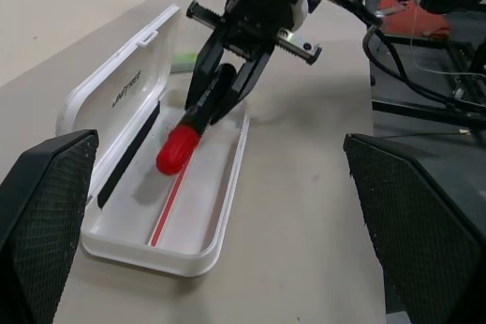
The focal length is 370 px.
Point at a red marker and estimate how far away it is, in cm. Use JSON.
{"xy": [175, 153], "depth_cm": 24.7}
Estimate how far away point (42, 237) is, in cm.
6.8
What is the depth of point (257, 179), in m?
0.276
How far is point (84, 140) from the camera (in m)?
0.095
